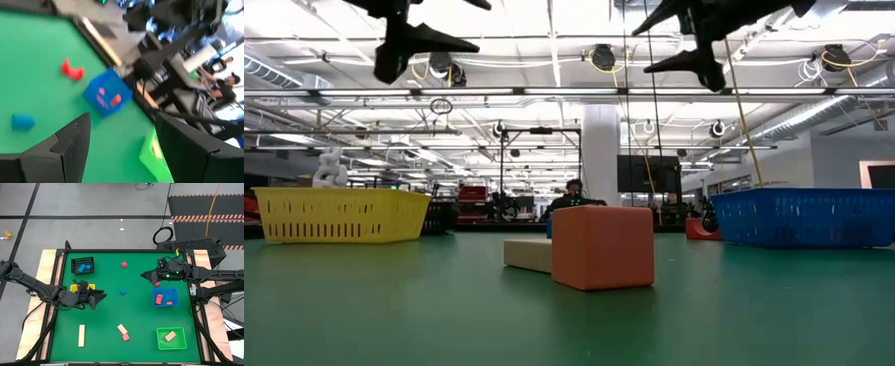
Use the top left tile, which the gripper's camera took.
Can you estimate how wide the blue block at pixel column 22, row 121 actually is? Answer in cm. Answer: About 3.9 centimetres
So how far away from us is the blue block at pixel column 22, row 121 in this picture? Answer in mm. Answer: About 282 millimetres
